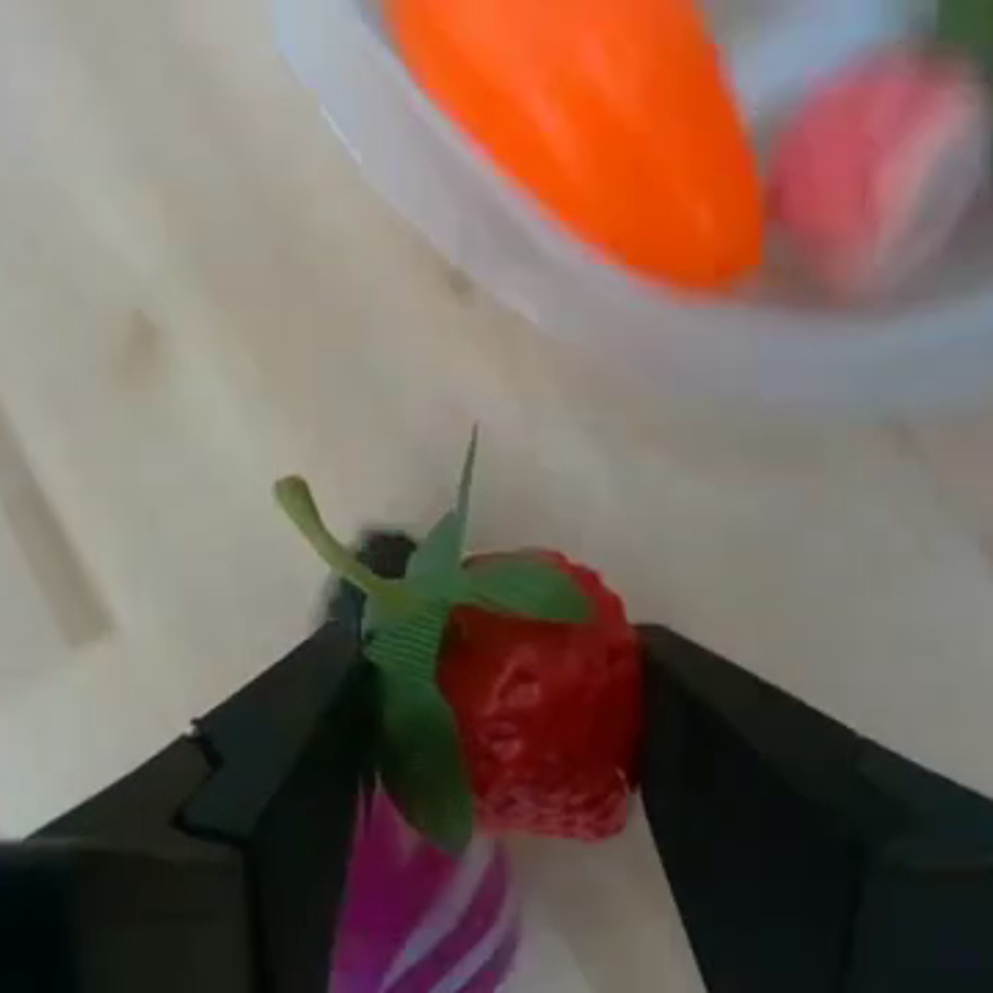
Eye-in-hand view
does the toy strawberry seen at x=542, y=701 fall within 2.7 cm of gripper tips Yep.
